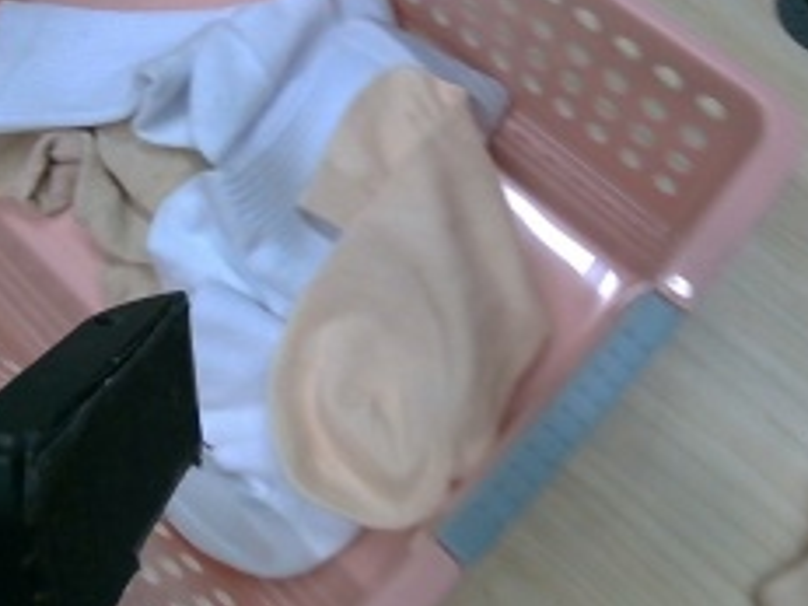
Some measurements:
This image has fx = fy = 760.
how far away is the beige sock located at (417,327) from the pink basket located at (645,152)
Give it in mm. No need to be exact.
96 millimeters.
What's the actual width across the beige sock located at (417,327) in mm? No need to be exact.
78 millimeters.
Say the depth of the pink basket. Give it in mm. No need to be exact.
254 millimeters.
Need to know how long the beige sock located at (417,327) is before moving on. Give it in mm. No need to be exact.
145 millimeters.
